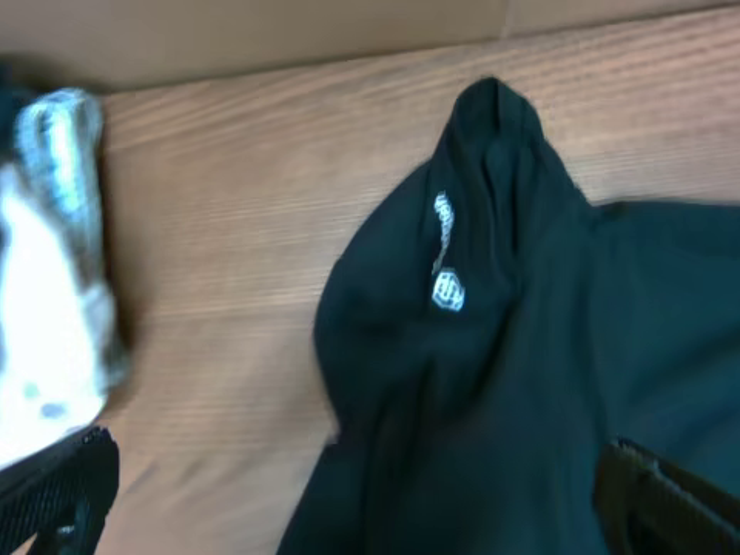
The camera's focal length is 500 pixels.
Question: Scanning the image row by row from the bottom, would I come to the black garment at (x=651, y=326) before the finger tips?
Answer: No

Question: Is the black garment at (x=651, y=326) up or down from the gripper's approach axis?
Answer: Down

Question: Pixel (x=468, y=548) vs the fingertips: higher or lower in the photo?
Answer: Lower

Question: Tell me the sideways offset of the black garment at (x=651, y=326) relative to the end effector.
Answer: Right: 16.8 cm

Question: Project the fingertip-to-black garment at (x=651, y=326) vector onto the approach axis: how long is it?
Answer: Around 17.5 cm

